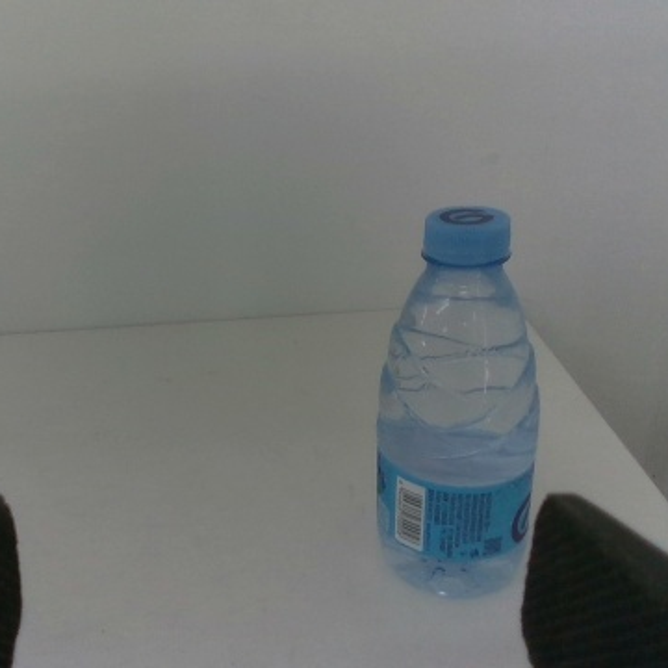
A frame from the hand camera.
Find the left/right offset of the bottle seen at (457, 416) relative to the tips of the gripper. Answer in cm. Looks like 8.4 centimeters right.
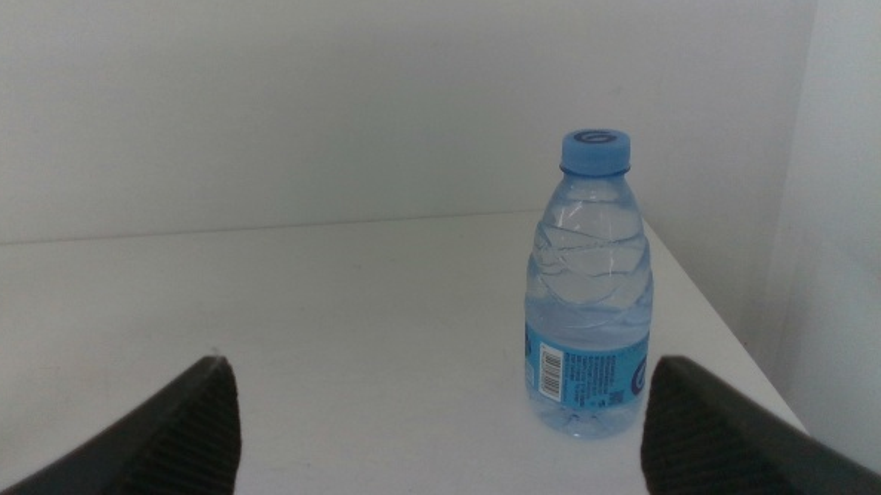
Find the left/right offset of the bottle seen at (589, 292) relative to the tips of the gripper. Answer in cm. Looks like 8.4 centimeters right.
